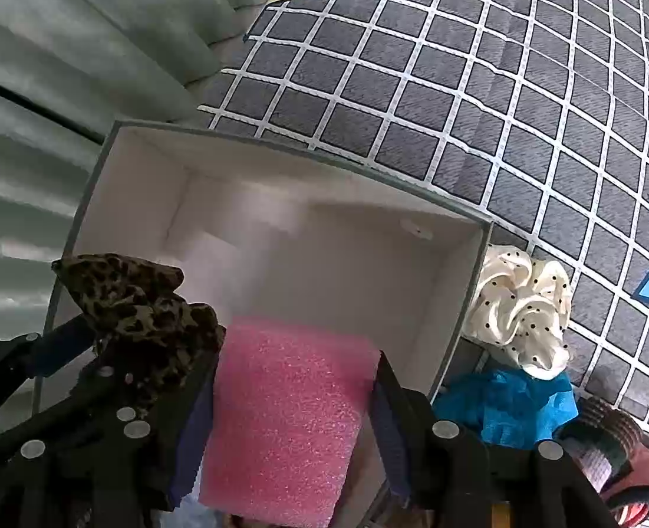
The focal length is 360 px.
### Please tell me the depth of the point at [325, 499] as seen from the camera.
Looks like 10.1 cm.

### Along the viewing direction, how far away is the point at [267, 130]?
Roughly 25.8 cm.

### distance from the point at [325, 499] to the point at [364, 119]?
Best guess: 23.4 cm.

### Is the point at [47, 29] farther from the camera than the point at [364, 119]?
yes

### The point at [189, 193] is how far from the camera?
Maybe 26.1 cm.

